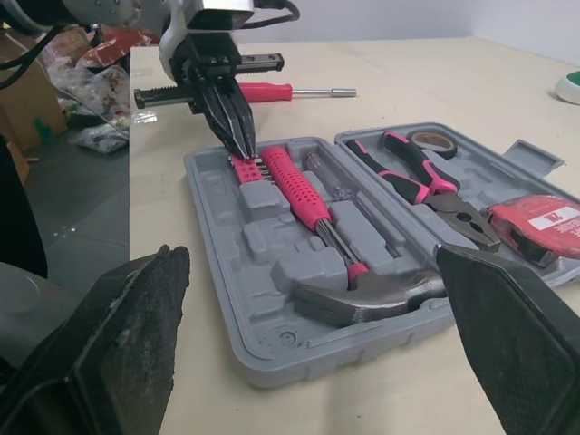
**In this picture, how far from the camera is the loose pink-handled screwdriver @ (271, 91) (m)?**
0.433

**Between the point at (150, 299) and the loose pink-handled screwdriver @ (271, 91), how far is it (m)?**
0.398

**Relative to the camera, is the point at (169, 46) farther off than the point at (118, 303)? True or false?**
true

**I'd like the distance from the camera to the point at (228, 147). [m]**
0.279

**the point at (437, 215) further than 0.31 metres from cam
True or false?**
false

